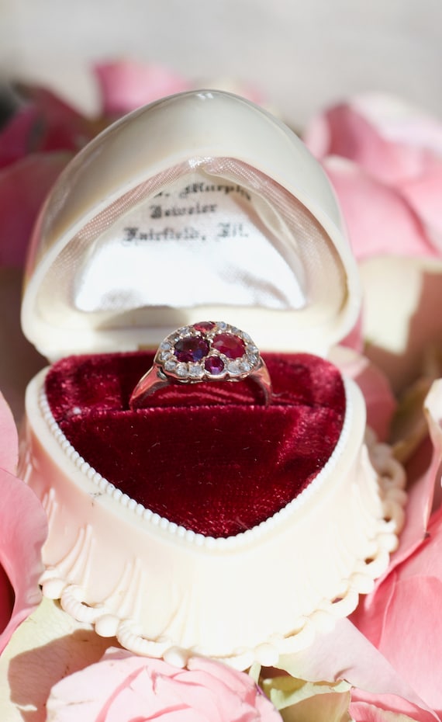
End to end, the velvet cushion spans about 38 millimeters.
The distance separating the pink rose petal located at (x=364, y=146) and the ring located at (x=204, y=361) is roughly 72 millimeters.
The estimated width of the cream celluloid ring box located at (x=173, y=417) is 44 millimeters.
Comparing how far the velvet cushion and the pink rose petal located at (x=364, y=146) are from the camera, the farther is the pink rose petal.
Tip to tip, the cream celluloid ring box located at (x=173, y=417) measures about 78 millimeters.
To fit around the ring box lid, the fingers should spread 45 millimeters.
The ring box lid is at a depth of 171 millimeters.
